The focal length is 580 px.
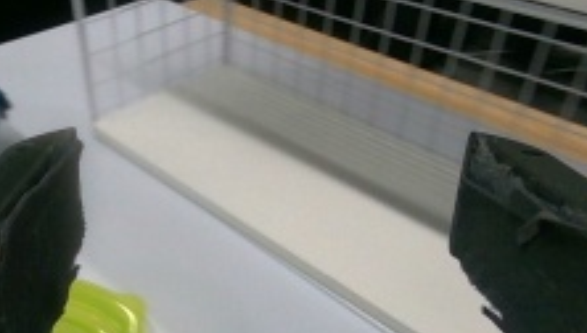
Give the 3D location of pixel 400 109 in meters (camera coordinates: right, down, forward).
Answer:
(0.092, -0.051, 0.524)

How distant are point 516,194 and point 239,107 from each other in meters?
0.40

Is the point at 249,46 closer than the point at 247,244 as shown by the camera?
No

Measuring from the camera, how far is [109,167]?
421 millimetres

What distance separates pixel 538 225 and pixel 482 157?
18 millimetres

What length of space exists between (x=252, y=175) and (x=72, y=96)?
20.9cm

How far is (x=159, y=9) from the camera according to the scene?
705 millimetres

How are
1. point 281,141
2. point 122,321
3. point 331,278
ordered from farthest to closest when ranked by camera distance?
point 281,141 > point 331,278 > point 122,321

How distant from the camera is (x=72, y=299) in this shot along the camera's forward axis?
0.24m

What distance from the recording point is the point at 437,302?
32.7cm

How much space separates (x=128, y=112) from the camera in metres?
0.46

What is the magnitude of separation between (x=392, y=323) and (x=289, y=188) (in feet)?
0.38

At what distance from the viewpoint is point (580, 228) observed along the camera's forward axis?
7.7 centimetres

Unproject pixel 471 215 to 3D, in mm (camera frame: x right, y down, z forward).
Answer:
(29, 8, 102)

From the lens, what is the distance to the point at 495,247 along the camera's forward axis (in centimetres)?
9.5

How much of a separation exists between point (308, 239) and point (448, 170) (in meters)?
0.13

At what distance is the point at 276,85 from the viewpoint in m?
0.51

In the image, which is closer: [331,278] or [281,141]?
[331,278]

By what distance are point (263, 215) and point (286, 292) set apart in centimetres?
5.5

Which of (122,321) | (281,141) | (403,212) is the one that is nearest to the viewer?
(122,321)

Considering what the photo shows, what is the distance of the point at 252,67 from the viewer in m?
0.58

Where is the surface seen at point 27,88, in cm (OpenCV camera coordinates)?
(-24.9, -7.3, 50.8)

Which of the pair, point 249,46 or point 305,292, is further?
point 249,46
